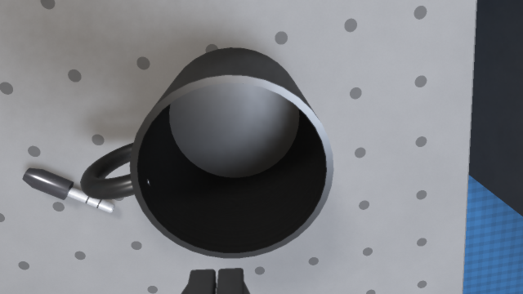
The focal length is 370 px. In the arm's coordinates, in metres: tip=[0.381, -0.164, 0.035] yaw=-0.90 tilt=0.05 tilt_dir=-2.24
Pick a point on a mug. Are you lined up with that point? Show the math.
Mug: at (225, 158)
Where the gripper would land: (228, 131)
Gap right in the picture ≈ -0.002 m
Gap up in the picture ≈ -0.019 m
Picture right, in the arm's axes = (cos(yaw), sin(yaw)) = (cos(-0.90), sin(-0.90)) = (0.622, -0.783)
Picture up, in the arm's axes = (-sin(yaw), cos(yaw)) = (0.783, 0.622)
Move = gap right * picture right + gap up * picture up = -0.002 * (0.622, -0.783) + (-0.019) * (0.783, 0.622) = (-0.016, -0.010) m
Goal = tip + move = (0.381, -0.164) + (-0.016, -0.010) = (0.365, -0.174) m
Distance to move = sqrt((-0.016)^2 + (-0.010)^2) = 0.019 m
Lined up (within 0.02 m)? 0.019 < 0.02, so yes
